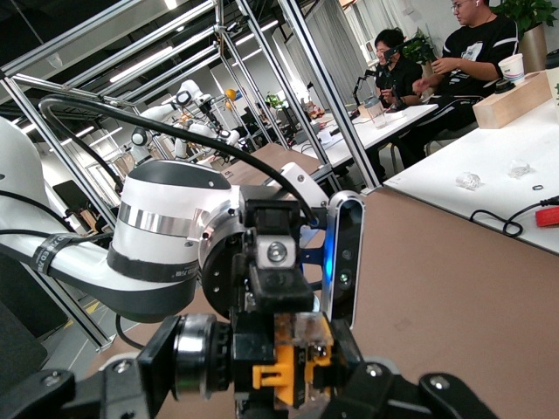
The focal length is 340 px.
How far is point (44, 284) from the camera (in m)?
1.10
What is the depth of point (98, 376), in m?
0.11
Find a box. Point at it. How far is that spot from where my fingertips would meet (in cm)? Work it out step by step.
Where the fingertips would meet: at (259, 333), depth ≈ 16.4 cm
Box: at (500, 109), depth ≈ 116.2 cm
Forward = object depth - fingertip depth = 116.2 - 16.4 = 99.8 cm
Right of the fingertips ≈ 76.9 cm
Down from the fingertips ≈ -41.2 cm
Straight-line distance = sqrt(forward^2 + right^2 + down^2) = sqrt(99.8^2 + 76.9^2 + (-41.2)^2) = 132.6 cm
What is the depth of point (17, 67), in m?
1.58
